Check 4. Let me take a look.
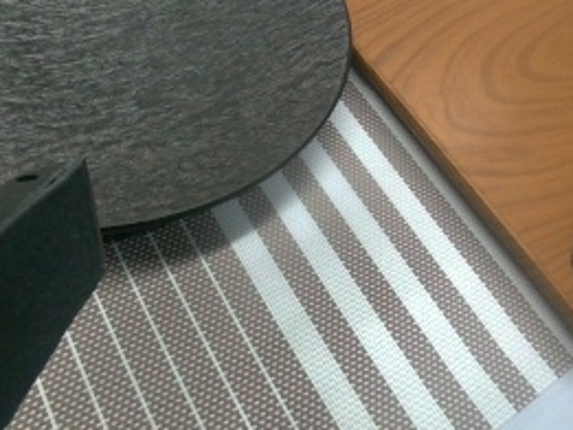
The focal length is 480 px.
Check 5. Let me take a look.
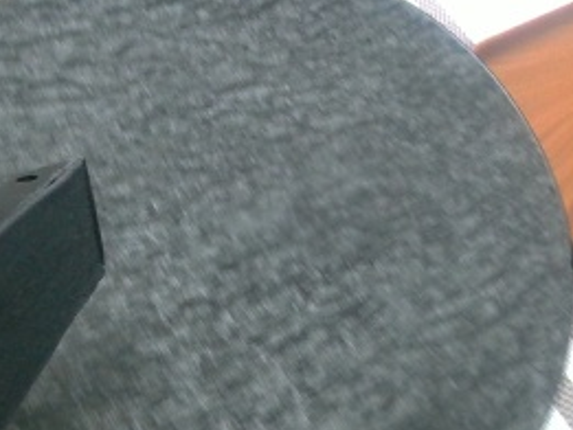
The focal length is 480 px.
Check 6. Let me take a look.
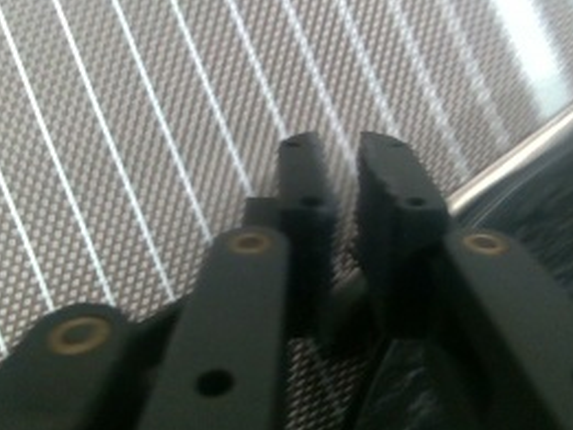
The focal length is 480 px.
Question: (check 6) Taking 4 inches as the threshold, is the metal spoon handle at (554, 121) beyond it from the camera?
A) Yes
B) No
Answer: A

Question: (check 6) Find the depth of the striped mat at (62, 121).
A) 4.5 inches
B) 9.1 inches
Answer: A

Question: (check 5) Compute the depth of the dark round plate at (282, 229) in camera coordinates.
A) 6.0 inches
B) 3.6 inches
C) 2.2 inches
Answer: A

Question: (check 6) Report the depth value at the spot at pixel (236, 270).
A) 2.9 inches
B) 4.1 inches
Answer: A

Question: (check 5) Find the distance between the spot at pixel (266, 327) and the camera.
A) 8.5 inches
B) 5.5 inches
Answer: B

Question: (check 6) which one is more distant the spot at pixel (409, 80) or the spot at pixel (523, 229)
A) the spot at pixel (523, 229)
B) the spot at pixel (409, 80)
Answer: B

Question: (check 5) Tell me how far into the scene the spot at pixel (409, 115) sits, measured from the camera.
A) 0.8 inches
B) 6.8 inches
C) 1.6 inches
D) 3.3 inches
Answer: B

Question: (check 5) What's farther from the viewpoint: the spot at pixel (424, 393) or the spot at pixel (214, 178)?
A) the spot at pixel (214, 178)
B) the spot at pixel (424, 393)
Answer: A

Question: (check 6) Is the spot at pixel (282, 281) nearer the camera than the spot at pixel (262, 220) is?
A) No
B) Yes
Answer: B

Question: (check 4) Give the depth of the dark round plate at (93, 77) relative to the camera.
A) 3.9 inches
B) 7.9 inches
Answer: B

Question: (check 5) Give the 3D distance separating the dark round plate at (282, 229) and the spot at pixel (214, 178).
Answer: 1.1 inches

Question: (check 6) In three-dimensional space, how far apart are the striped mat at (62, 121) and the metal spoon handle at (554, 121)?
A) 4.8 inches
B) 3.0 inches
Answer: A

